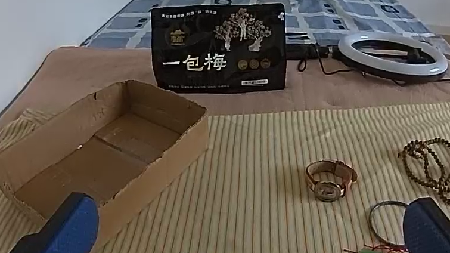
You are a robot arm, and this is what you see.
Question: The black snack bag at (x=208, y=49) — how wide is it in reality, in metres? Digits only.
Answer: 0.152

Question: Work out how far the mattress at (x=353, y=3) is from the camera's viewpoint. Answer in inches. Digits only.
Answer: 49.1

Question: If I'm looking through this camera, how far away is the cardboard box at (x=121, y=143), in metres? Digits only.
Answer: 0.495

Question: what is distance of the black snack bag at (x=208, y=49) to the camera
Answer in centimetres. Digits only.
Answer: 63.1

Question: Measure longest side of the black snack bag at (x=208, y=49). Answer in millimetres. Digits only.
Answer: 230

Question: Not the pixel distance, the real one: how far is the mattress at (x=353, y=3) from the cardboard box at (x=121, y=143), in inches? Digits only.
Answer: 39.9

